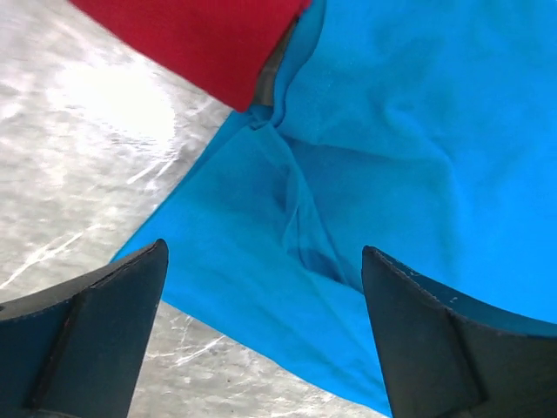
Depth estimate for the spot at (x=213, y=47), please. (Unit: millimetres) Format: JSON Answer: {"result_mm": 145}
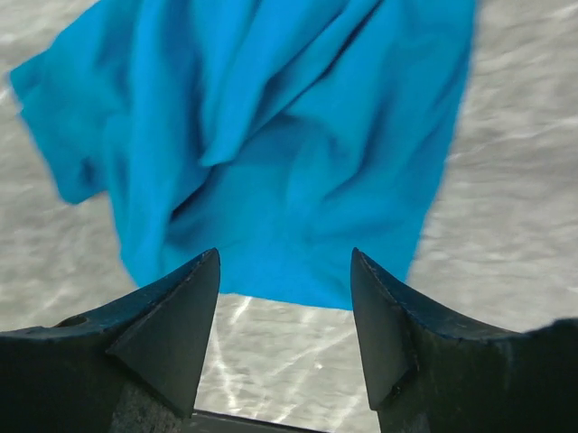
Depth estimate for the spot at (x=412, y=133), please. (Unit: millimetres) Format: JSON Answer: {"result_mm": 225}
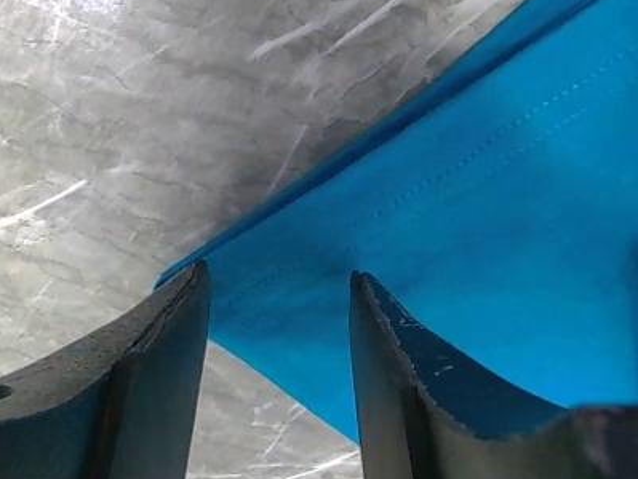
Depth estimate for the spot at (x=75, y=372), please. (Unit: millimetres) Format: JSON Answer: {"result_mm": 84}
